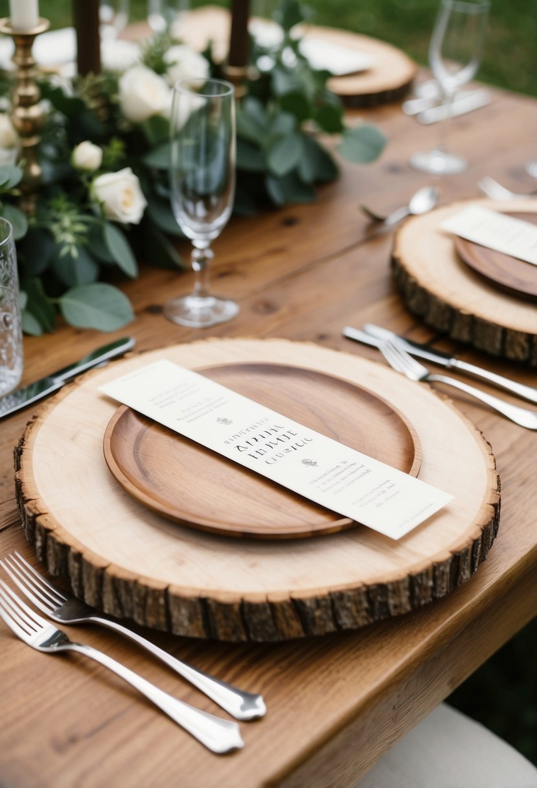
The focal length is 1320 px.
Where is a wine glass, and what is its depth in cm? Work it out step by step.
Position in the image: (201, 188)
Opposite edges: (199, 325), (204, 80)
Apparent size = √((204 − 199)² + (325 − 80)²) = 245 px
True size ≈ 21.2 cm
Distance = focal length × true size / apparent size = 1320 × 21.2 / 245 = 114.2 cm
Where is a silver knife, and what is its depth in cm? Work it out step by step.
Position in the image: (456, 107)
Opposite edges: (417, 120), (490, 94)
Apparent size = √((490 − 417)² + (120 − 94)²) = 77 px
True size ≈ 10.9 cm
Distance = focal length × true size / apparent size = 1320 × 10.9 / 77 = 186.9 cm
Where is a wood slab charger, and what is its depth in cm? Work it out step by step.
Position in the image: (248, 567)
Opposite edges: (19, 508), (496, 524)
Apparent size = √((496 − 19)² + (524 − 508)²) = 477 px
True size ≈ 30.9 cm
Distance = focal length × true size / apparent size = 1320 × 30.9 / 477 = 85.5 cm
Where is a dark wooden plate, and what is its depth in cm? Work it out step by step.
Position in the image: (236, 486)
Opposite edges: (118, 481), (409, 425)
Apparent size = √((409 − 118)² + (481 − 425)²) = 296 px
True size ≈ 20.6 cm
Distance = focal length × true size / apparent size = 1320 × 20.6 / 296 = 91.9 cm
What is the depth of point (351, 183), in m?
1.534
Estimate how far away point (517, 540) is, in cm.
95.2
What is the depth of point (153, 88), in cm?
127.8
